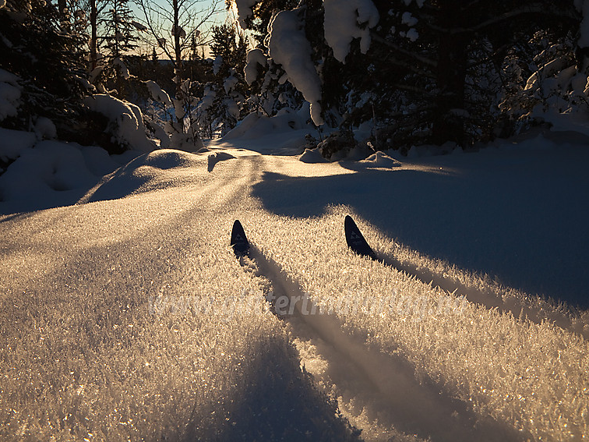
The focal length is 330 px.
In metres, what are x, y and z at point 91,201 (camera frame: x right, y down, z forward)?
(-2.28, -0.22, 3.62)

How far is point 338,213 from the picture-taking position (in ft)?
7.21

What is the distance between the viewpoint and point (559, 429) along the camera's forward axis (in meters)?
0.67

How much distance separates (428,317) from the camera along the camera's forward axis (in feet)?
3.42

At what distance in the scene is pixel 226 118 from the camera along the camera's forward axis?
20.7m

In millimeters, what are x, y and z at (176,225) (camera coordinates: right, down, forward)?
(-759, 29, 2091)

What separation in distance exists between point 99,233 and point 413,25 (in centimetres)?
386

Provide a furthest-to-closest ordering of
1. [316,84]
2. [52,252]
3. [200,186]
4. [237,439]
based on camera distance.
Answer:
1. [316,84]
2. [200,186]
3. [52,252]
4. [237,439]

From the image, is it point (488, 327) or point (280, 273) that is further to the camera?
point (280, 273)

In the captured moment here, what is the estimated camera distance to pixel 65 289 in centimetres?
126

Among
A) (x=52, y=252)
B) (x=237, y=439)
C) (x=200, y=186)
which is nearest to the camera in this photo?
(x=237, y=439)

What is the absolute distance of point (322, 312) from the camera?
1119 millimetres

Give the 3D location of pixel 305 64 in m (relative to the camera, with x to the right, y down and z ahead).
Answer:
(0.16, -2.27, 4.79)

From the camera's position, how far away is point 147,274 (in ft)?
4.50

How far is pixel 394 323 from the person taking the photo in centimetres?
101

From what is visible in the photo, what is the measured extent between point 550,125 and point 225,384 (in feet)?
21.5

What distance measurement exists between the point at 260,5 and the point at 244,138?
24.8ft

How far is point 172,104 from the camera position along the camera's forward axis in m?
14.1

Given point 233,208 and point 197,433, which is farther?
point 233,208

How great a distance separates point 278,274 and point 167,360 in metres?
0.68

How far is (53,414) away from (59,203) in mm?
3707

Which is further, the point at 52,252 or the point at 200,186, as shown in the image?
the point at 200,186

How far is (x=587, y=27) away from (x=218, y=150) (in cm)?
637
